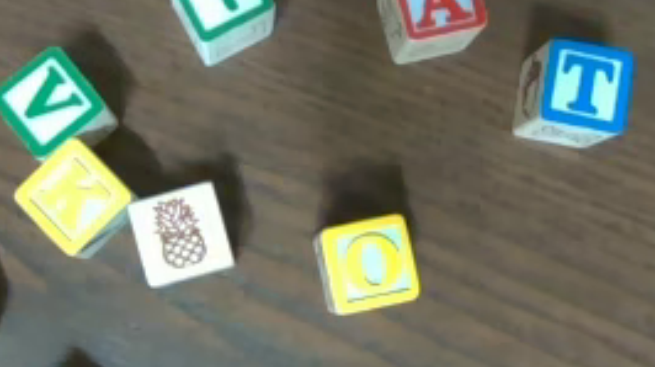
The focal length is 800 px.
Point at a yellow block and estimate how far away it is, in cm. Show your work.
Position in the image: (72, 198)
Edges: (41, 165), (104, 227)
Size in pixels = sqrt((104 - 41)^2 + (227 - 165)^2) = 88 px
True size ≈ 3.1 cm
Distance from the camera = focal length * true size / size in pixels = 800 * 3.1 / 88 = 28.2 cm
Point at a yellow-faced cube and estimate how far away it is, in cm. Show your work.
Position in the image: (360, 250)
Edges: (320, 274), (412, 256)
Size in pixels = sqrt((412 - 320)^2 + (274 - 256)^2) = 94 px
True size ≈ 3.2 cm
Distance from the camera = focal length * true size / size in pixels = 800 * 3.2 / 94 = 27.2 cm
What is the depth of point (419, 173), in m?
0.31
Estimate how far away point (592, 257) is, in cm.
30.5
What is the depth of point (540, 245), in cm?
30.5
